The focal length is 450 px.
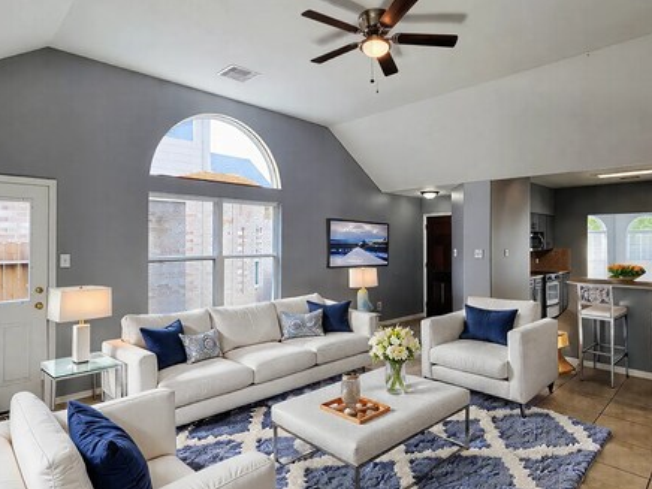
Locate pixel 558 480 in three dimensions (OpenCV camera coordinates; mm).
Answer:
(1274, 1289, 2435)

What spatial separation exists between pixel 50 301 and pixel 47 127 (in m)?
1.42

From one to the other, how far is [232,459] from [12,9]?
9.44ft

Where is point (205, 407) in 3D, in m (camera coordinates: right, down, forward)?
(-0.84, 1.14, 3.22)

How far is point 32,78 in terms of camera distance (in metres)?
3.58

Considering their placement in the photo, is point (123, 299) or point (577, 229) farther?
point (577, 229)

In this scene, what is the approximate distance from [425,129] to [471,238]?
1444 mm

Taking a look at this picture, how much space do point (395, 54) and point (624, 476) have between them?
3.25m

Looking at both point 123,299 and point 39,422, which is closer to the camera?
point 39,422

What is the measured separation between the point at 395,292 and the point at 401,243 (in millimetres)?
770

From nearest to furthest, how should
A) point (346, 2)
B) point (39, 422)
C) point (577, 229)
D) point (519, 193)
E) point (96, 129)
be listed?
1. point (39, 422)
2. point (346, 2)
3. point (96, 129)
4. point (519, 193)
5. point (577, 229)

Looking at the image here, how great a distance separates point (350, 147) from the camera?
5999 mm

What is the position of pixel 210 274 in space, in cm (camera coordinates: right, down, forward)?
(-121, 31, 480)

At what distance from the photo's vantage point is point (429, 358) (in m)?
3.82

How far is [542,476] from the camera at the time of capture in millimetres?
2491

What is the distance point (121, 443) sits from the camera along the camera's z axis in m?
1.58

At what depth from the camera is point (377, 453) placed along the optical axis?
2.28 meters

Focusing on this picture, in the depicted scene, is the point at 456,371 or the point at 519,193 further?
the point at 519,193

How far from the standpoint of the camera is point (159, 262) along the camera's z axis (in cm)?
438

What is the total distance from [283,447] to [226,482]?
1442 millimetres

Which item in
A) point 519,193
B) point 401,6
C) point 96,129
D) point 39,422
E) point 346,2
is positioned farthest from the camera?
point 519,193

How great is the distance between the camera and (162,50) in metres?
3.61

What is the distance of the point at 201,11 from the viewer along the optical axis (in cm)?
297
